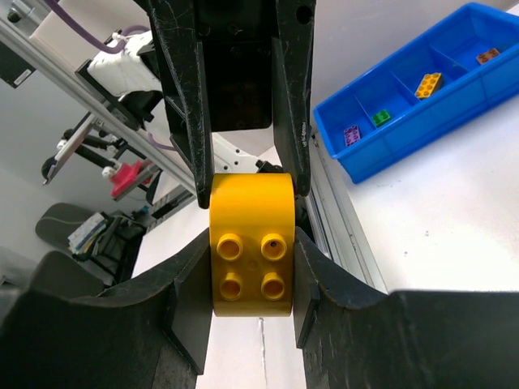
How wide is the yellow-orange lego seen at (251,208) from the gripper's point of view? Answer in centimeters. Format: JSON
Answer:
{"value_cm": 3.1}
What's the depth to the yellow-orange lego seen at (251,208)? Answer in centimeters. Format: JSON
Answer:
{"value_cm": 12.1}
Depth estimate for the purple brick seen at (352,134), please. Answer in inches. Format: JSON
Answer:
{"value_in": 25.7}
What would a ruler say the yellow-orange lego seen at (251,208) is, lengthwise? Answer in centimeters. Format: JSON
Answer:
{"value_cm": 5.6}
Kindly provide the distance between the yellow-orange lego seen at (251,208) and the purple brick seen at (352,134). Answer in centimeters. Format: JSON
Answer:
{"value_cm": 57.6}
